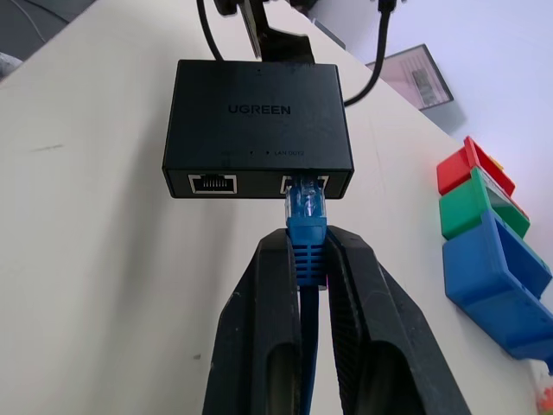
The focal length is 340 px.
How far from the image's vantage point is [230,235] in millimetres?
264

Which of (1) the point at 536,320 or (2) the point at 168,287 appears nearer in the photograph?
(2) the point at 168,287

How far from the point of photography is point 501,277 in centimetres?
36.9

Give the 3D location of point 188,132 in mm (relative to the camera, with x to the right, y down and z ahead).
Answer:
(-29, -26, 117)

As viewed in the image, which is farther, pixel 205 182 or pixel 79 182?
pixel 79 182

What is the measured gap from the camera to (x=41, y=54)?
0.258m

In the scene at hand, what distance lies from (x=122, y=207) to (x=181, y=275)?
6.0cm

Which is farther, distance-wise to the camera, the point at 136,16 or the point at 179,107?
the point at 136,16

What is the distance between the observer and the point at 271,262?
7.6cm

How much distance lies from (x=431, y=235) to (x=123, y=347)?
1.408ft

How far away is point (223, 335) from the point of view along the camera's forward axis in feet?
0.208

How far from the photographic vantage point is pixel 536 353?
41.7 centimetres

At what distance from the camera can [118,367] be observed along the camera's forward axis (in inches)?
6.95

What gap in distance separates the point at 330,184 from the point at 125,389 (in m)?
0.149

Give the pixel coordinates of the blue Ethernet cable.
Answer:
(304,226)

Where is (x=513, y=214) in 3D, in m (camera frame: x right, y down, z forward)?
(0.384, 0.012, 0.536)

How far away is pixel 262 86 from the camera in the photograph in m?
0.133

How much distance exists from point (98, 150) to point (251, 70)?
0.152m
